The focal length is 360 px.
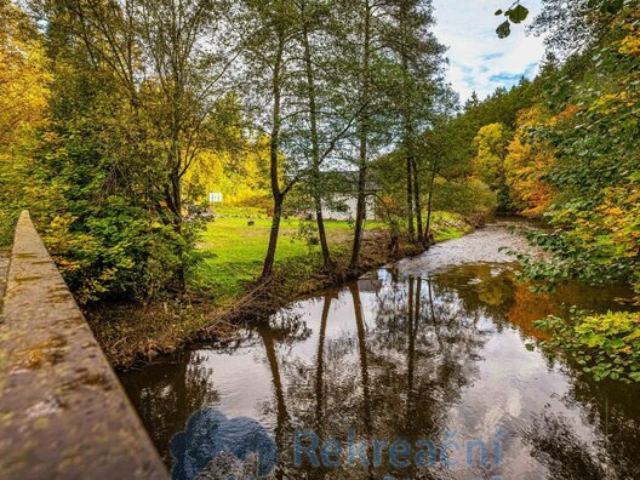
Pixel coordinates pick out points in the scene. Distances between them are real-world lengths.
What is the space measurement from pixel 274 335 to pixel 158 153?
536cm

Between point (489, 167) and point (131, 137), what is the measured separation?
1489 inches

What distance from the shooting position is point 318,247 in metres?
18.5

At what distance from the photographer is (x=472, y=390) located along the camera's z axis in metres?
7.23

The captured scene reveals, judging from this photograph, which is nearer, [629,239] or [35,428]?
[35,428]

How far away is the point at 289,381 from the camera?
297 inches

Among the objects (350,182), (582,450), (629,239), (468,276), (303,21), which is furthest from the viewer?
(468,276)

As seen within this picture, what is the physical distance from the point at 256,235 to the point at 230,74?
1351 centimetres

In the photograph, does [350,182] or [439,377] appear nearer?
[439,377]

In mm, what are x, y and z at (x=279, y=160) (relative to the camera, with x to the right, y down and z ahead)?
(-1329, -2630, 11326)

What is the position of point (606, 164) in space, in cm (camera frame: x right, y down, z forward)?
(379, -104, 478)

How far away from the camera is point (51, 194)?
20.7 ft

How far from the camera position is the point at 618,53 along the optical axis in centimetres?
425

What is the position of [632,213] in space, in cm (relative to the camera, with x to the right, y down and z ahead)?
(338, -31, 398)

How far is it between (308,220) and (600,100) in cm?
952

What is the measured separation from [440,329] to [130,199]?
28.4ft

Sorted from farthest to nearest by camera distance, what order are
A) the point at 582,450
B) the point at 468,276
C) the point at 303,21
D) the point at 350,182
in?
the point at 468,276 → the point at 350,182 → the point at 303,21 → the point at 582,450

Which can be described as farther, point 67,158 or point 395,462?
point 67,158

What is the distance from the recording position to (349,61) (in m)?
10.7

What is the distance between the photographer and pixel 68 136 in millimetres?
7730

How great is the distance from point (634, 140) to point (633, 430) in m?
4.60

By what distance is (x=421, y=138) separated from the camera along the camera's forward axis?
51.7 feet

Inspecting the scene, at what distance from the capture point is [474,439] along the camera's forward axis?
593cm
